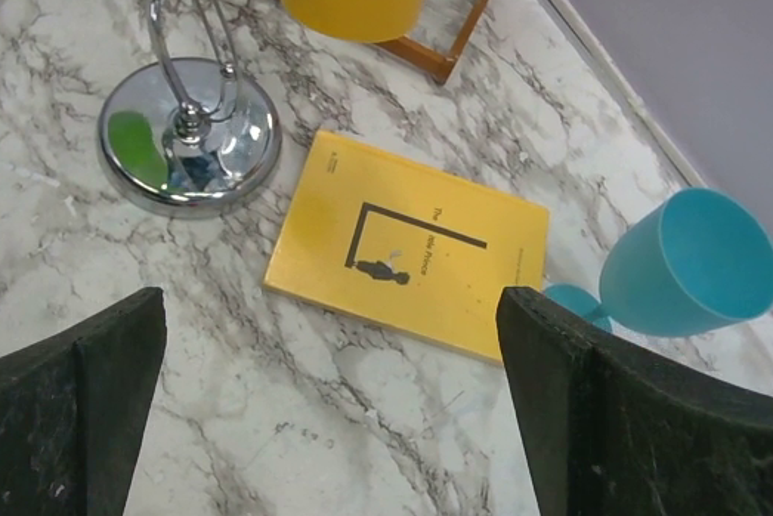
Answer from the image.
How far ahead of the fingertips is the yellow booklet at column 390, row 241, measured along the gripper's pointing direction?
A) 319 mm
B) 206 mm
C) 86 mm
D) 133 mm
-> B
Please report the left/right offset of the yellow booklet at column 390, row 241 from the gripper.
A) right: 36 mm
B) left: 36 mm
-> A
